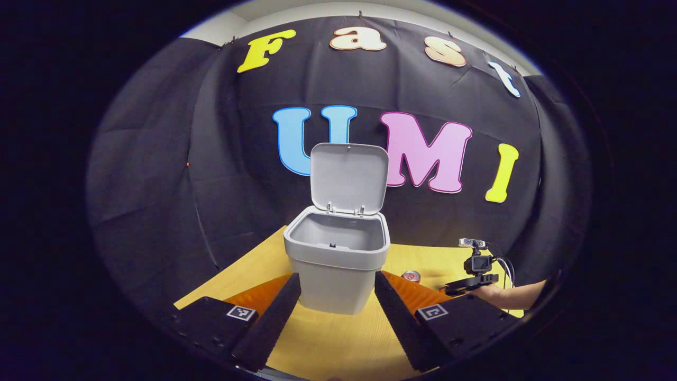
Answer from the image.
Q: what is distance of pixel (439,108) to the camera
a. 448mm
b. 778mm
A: a
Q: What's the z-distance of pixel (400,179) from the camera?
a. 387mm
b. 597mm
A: b
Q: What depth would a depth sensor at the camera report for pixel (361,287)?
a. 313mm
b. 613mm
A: a
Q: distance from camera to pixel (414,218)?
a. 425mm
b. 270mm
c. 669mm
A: c
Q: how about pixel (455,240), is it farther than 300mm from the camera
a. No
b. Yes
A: b
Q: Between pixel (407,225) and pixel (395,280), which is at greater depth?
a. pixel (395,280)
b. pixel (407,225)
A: b
